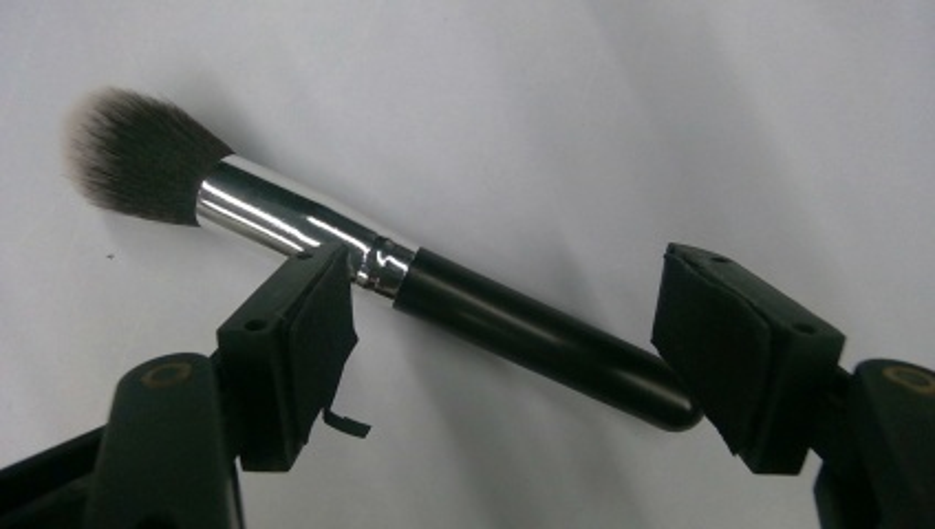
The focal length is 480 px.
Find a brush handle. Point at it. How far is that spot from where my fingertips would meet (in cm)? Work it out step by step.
Where the fingertips would meet: pixel (504, 292), depth ≈ 11.2 cm
Brush handle: pixel (501, 320), depth ≈ 11.2 cm
Forward = object depth − fingertip depth = 11.2 − 11.2 = 0.0 cm
Right of the fingertips ≈ -0.1 cm
Down from the fingertips ≈ 0.7 cm
Straight-line distance = √(forward² + right² + down²) = √(0.0² + (-0.1)² + 0.7²) = 0.7 cm
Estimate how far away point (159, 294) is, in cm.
12.8
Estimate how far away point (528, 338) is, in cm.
11.1
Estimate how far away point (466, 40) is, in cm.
13.0
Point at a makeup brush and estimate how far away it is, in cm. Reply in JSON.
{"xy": [157, 170], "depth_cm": 10.9}
